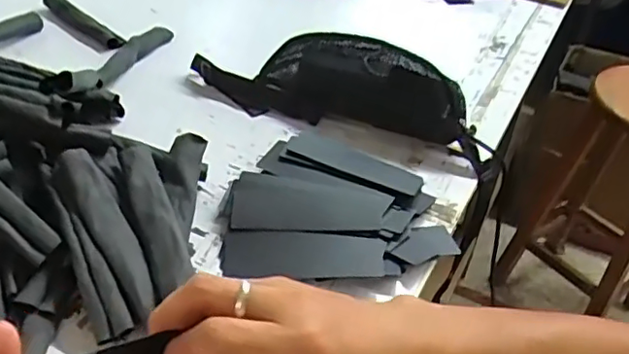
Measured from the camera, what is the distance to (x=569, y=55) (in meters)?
1.606

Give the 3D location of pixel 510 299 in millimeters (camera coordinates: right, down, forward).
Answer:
(534, 333, 1620)

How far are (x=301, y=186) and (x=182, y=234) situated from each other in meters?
0.141

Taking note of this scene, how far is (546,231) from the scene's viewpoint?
157.5 cm

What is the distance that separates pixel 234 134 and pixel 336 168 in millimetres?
153

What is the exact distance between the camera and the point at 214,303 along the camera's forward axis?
286mm

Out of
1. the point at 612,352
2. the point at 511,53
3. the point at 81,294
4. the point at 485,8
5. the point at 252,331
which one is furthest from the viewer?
the point at 485,8

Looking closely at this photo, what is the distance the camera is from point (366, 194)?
623mm

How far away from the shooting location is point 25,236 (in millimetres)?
504

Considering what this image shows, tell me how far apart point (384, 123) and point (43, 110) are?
0.415 m

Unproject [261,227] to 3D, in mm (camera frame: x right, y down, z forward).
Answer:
(-52, 49, 586)

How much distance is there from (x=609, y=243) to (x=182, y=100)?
4.567 ft

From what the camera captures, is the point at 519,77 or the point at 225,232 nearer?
the point at 225,232

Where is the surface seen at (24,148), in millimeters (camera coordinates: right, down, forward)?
(-268, -26, 548)

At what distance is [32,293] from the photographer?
1.628 ft

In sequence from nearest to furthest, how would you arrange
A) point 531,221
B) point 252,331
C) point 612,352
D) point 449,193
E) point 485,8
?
point 252,331 → point 612,352 → point 449,193 → point 485,8 → point 531,221

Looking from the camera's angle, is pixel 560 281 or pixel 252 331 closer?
pixel 252 331

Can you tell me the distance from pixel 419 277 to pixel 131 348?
347 mm

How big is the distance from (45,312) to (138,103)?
32.0 centimetres

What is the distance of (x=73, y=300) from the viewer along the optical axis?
1.619ft

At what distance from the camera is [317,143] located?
69.3cm

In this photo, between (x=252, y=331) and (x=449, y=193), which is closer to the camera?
(x=252, y=331)

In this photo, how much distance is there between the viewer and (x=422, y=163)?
28.30 inches
